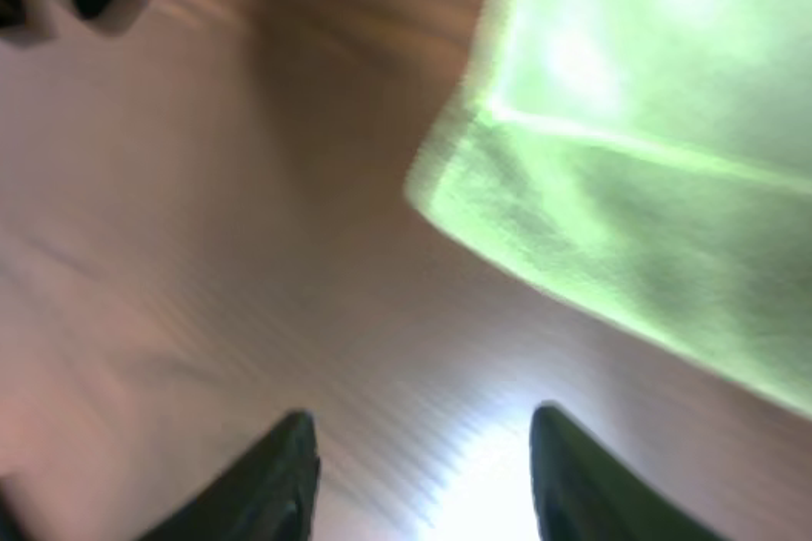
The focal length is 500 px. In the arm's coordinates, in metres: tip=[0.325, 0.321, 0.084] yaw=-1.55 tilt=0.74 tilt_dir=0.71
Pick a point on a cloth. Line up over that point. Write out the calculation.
Cloth: at (666, 154)
Going straight down, the gripper lands at: (548, 390)
Gap right in the picture ~ 0.042 m
Gap up in the picture ~ 0.073 m
Picture right, in the arm's axes = (cos(yaw), sin(yaw)) = (cos(-1.55), sin(-1.55)) = (0.021, -1.000)
Picture up, in the arm's axes = (-sin(yaw), cos(yaw)) = (1.000, 0.021)
Move = gap right * picture right + gap up * picture up = 0.042 * (0.021, -1.000) + 0.073 * (1.000, 0.021) = (0.074, -0.040) m
Goal = tip + move = (0.325, 0.321) + (0.074, -0.040) = (0.399, 0.281) m
Distance to move = sqrt(0.074**2 + (-0.040)**2) = 0.084 m
Lined up before moving (within 0.02 m)? 0.084 >= 0.02, so no
